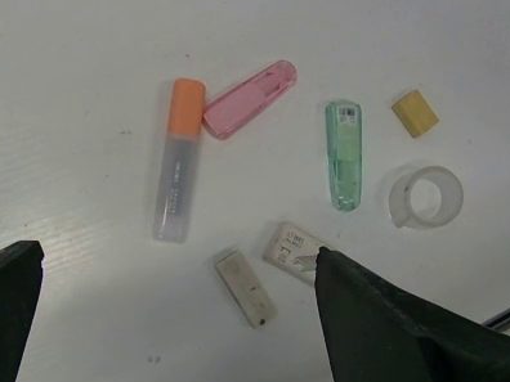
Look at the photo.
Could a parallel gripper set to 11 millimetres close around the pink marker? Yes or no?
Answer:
no
